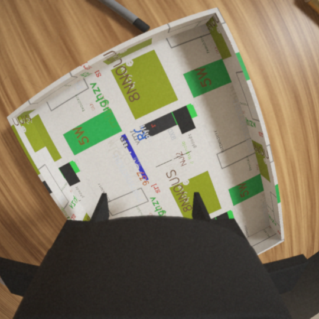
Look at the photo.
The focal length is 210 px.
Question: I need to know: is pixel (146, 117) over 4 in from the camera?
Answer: Yes

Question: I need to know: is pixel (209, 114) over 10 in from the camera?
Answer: No

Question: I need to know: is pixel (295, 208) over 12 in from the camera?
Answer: No

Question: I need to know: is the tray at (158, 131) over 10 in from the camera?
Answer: No

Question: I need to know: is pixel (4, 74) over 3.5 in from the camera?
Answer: Yes

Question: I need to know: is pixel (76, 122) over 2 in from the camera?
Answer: Yes

